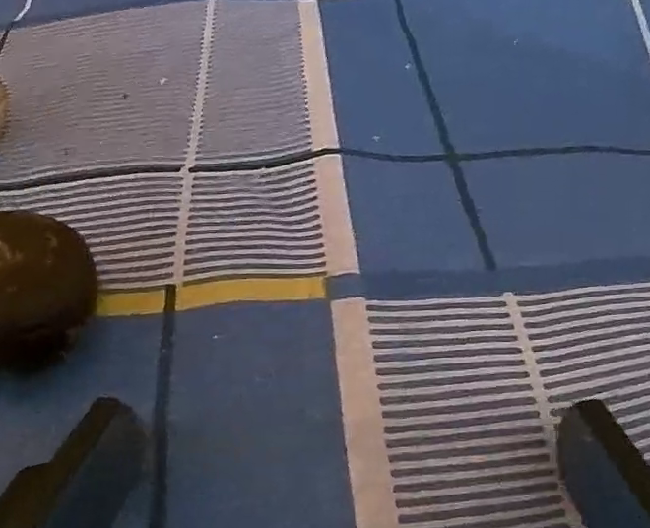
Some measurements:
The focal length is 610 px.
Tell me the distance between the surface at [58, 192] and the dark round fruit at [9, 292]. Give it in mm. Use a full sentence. The direct distance between the surface at [58, 192] and the dark round fruit at [9, 292] works out to 57 millimeters.
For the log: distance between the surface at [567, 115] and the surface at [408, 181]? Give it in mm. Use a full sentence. In the real scene, the surface at [567, 115] and the surface at [408, 181] are separated by 65 millimeters, point to point.
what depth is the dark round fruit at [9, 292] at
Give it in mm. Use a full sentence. The depth of the dark round fruit at [9, 292] is 113 millimeters.
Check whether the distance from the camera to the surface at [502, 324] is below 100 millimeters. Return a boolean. false
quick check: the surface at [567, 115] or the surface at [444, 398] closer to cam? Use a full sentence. For the surface at [567, 115] versus the surface at [444, 398], closer to the camera is the surface at [444, 398].
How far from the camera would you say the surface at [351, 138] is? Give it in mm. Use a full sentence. The image puts the surface at [351, 138] at a depth of 174 millimeters.
